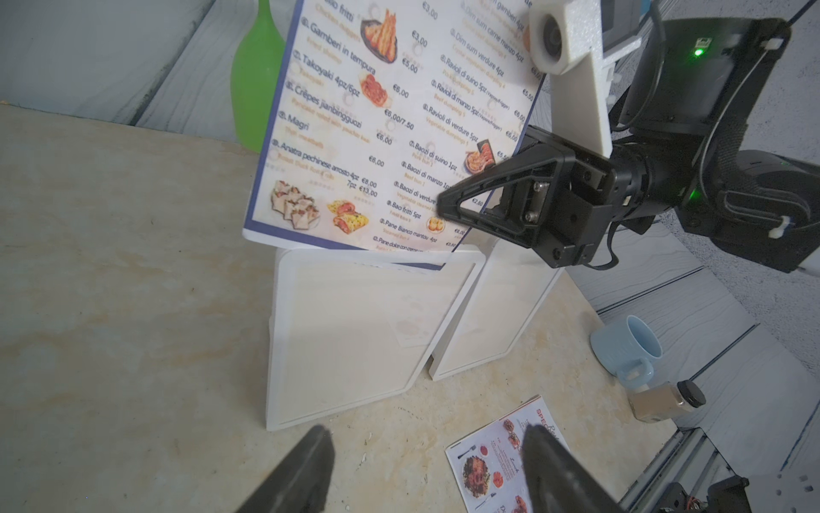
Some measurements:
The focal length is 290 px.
To fit around the blue mug, the fingers should spread 12.3 cm.
Looking at the DIM SUM INN menu located at (411, 82) and the blue mug, what sits nearer the lens is the DIM SUM INN menu.
Between the spice jar located at (664, 401) and the DIM SUM INN menu located at (411, 82), the distance is 64.6 cm.
